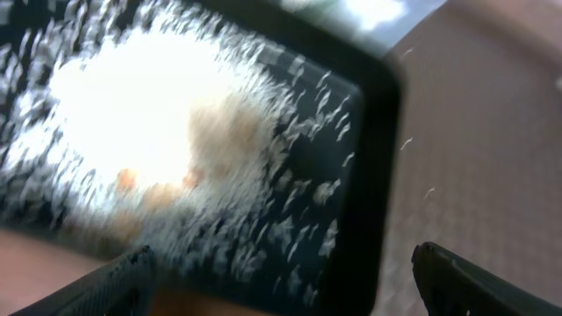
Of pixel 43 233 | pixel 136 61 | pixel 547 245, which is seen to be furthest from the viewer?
pixel 547 245

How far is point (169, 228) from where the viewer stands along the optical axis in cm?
15.8

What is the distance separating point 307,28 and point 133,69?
12.5cm

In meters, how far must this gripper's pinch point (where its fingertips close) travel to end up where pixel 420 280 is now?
0.047

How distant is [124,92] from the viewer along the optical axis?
17.3 centimetres

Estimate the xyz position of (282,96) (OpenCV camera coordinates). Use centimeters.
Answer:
(-0.1, -4.6, 21.0)

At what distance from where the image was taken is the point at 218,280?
0.519 feet

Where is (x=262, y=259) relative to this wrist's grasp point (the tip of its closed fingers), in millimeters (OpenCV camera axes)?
(-12, 26, 75)

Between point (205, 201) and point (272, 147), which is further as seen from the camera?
point (272, 147)

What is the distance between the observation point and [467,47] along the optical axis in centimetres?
30.9

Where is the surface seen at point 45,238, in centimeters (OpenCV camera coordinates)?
(-11.8, 3.9, 13.9)

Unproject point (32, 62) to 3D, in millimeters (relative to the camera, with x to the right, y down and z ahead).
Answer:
(-144, -55, 163)

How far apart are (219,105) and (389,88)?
13.0cm

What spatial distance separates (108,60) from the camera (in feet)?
0.578

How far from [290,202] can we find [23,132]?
154 mm

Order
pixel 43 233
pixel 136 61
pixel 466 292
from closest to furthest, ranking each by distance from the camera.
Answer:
pixel 466 292, pixel 43 233, pixel 136 61

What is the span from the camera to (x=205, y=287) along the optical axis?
0.155 m

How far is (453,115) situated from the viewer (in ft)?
0.872

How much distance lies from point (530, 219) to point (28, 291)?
1.199ft

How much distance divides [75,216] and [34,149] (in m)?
0.043

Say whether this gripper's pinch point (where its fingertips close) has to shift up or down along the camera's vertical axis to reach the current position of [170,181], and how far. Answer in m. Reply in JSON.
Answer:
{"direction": "up", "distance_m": 0.021}

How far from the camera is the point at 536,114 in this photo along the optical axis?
31.2 centimetres

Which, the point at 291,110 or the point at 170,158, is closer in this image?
the point at 170,158

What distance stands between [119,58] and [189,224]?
11.4 cm

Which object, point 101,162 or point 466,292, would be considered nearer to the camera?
point 466,292

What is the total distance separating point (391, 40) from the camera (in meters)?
0.222

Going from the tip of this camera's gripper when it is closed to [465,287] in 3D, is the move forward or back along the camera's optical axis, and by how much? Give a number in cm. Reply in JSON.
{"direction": "back", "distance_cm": 2.5}
